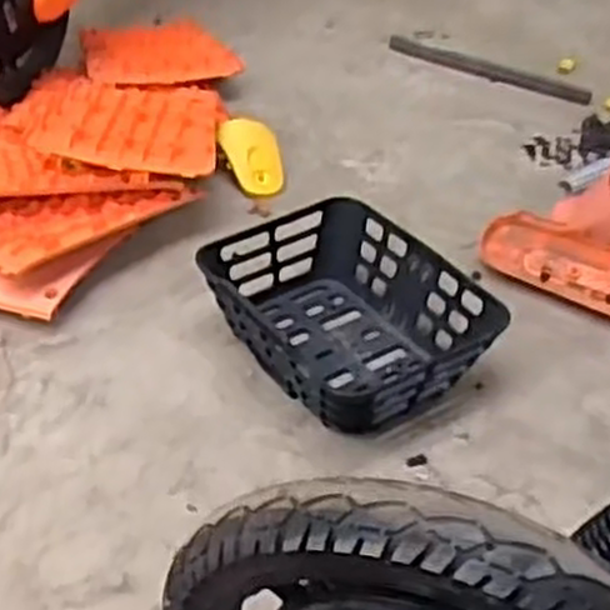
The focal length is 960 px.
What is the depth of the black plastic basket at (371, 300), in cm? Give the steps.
Edges: (253, 226), (439, 398)
Actual span ≈ 32.2 cm
Span in the image = √((439 - 253)² + (398 - 226)²) = 253 px
Depth = focal length × actual span / span in the image = 960 × 32.2 / 253 = 122.2 cm
